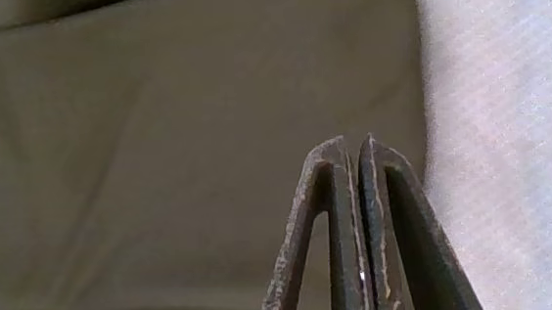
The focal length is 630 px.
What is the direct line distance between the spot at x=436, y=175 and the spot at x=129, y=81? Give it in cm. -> 19.5cm or so.
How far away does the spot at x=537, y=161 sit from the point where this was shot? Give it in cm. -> 39.3cm from the camera.
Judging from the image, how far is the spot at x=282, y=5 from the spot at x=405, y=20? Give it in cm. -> Best guess: 7.2cm.
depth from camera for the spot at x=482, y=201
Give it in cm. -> It's 39.0cm away.
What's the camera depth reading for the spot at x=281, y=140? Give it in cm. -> Estimated at 36.0cm.
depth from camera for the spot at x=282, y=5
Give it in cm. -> Roughly 35.7cm.
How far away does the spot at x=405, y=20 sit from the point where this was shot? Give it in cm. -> Maybe 36.4cm.
